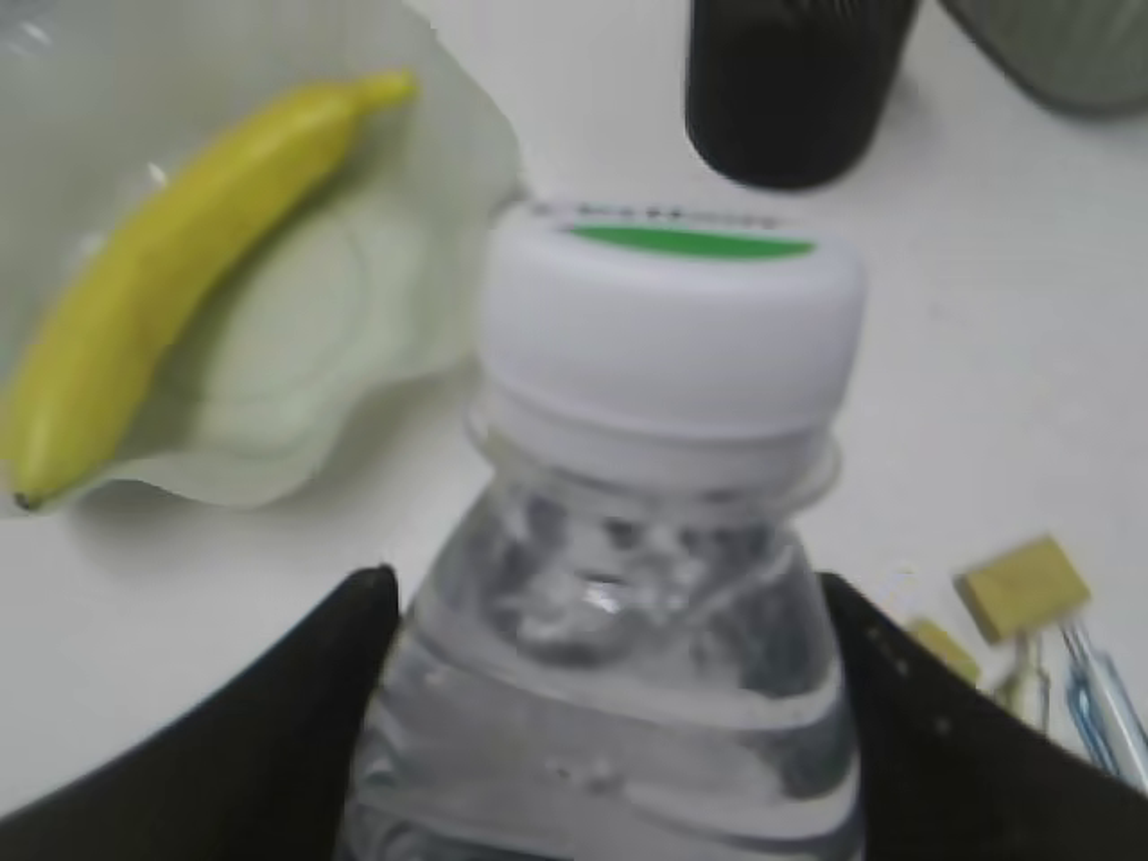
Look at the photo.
[request] If the robot picked up the banana, which horizontal direction would it need to carry it to reach the yellowish eraser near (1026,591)?
[reply] right
[request] With the banana as the reference, is the yellowish eraser down or up on screen?
[reply] down
